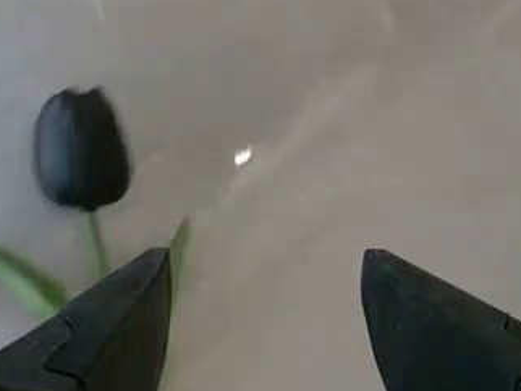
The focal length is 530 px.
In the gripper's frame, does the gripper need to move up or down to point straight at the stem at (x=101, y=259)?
down

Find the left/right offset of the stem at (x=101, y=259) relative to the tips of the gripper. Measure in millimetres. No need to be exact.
left 61 millimeters

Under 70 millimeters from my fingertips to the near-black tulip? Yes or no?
no

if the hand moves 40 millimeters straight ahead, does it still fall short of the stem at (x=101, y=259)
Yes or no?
yes

